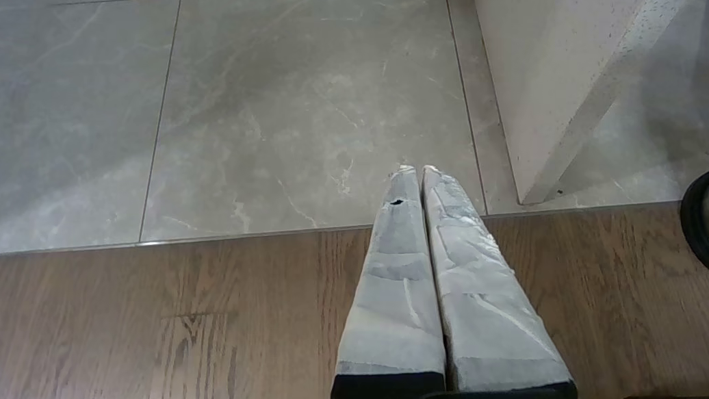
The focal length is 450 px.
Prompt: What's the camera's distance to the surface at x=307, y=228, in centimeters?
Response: 79.3 centimeters

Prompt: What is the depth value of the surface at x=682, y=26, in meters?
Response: 0.916 meters

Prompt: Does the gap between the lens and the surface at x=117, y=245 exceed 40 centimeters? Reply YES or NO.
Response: YES

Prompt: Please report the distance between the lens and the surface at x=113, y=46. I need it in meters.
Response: 1.036 meters

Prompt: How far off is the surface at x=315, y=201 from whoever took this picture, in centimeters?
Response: 81.6 centimeters

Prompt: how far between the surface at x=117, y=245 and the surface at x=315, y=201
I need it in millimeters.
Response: 358 millimeters

